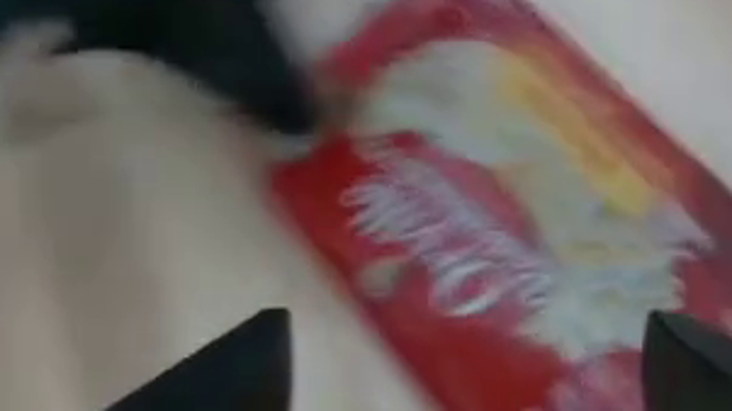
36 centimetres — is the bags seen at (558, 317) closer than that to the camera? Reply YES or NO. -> YES
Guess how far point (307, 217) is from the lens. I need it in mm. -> 236
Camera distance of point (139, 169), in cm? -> 25.2
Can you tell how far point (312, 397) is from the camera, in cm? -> 21.4
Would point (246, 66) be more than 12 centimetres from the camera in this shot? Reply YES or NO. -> YES
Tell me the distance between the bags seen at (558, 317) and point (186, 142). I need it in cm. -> 12.8
